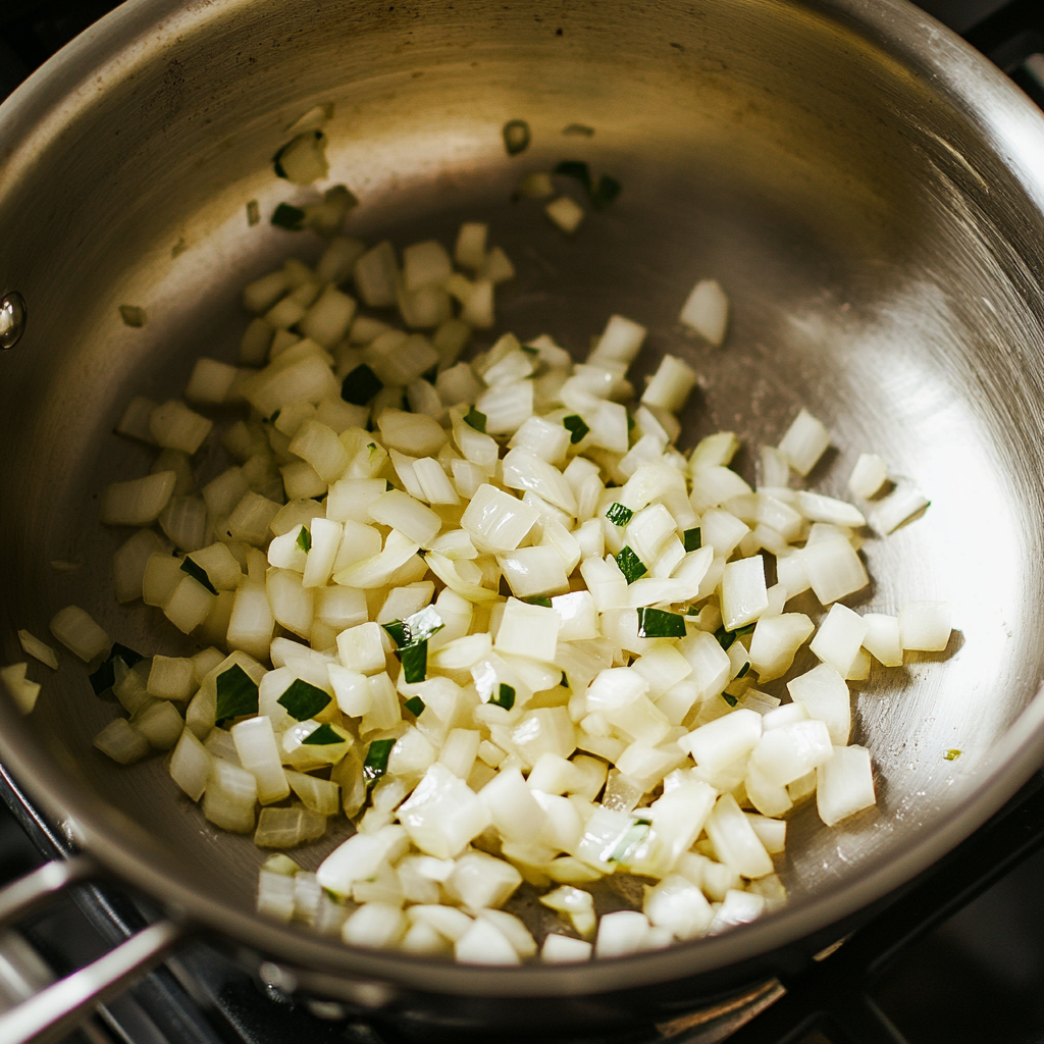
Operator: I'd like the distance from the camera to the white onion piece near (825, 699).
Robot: 26.1 cm
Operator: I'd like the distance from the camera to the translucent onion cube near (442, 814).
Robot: 24.1 cm
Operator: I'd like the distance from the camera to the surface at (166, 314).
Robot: 29.9 cm
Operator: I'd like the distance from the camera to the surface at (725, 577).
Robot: 27.4 cm
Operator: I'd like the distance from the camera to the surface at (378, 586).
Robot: 27.0 cm
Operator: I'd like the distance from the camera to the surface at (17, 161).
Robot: 24.9 cm
